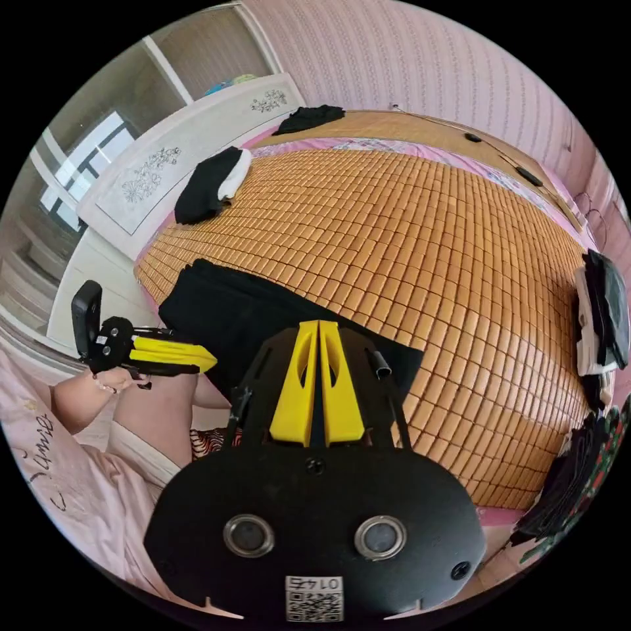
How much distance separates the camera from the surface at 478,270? Maybe 9.9 inches.
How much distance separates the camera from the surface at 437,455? Maybe 7.2 inches.
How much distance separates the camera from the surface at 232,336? Maybe 12.9 inches.
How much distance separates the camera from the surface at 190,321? Maybe 14.7 inches.
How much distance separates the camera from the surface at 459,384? Maybe 8.2 inches.
